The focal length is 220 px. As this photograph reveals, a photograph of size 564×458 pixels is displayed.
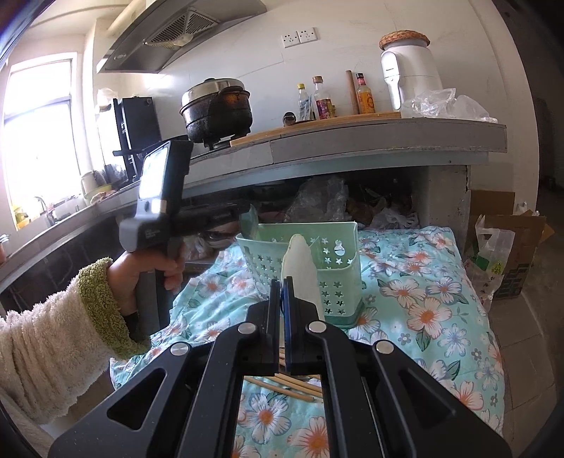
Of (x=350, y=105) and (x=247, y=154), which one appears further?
(x=350, y=105)

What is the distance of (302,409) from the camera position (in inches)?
7.46

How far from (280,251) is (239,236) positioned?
9.0cm

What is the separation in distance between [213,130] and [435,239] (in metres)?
0.762

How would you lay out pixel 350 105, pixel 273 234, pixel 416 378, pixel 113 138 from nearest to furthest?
1. pixel 416 378
2. pixel 273 234
3. pixel 350 105
4. pixel 113 138

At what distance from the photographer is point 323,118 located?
0.769 m

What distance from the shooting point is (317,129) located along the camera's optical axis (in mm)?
432

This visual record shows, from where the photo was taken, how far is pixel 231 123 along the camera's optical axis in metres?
0.692

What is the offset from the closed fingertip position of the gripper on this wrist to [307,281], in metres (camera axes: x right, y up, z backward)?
(0.019, 0.003, -0.020)

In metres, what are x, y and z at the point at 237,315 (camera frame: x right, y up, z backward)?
(-0.074, -0.146, -0.358)

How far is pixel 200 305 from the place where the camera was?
41.4 centimetres

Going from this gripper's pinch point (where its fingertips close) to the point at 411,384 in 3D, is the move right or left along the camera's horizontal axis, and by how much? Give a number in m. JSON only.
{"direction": "right", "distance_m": 0.042}

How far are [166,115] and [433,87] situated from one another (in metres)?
1.517

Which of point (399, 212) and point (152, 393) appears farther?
point (399, 212)

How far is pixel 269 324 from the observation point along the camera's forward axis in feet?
0.284

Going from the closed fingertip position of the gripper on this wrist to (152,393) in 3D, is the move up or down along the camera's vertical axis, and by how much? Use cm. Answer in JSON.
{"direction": "down", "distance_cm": 1.8}

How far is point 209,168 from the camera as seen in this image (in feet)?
1.871

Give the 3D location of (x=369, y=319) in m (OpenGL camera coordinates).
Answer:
(0.134, -0.127, -0.283)

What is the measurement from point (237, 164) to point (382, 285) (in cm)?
44.0

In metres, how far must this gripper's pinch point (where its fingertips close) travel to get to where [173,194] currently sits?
0.143

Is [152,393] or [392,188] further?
[392,188]

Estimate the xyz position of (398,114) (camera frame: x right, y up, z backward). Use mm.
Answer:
(275, 274, -392)

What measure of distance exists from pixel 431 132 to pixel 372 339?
419 mm

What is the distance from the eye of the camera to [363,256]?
0.413 m

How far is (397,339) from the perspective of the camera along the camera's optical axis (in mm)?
229

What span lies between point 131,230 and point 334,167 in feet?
1.488

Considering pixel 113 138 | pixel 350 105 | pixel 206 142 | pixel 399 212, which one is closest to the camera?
pixel 399 212
